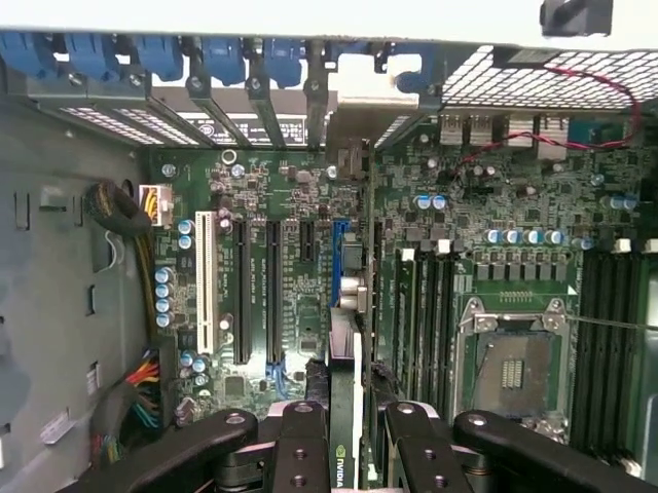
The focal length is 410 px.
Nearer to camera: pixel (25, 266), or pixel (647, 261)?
pixel (25, 266)
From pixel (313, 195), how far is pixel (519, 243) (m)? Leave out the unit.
0.136
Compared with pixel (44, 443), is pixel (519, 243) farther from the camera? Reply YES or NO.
YES
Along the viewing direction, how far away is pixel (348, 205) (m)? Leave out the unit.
0.253
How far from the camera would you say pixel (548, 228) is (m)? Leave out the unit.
0.261
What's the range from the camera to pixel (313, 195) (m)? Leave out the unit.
0.251
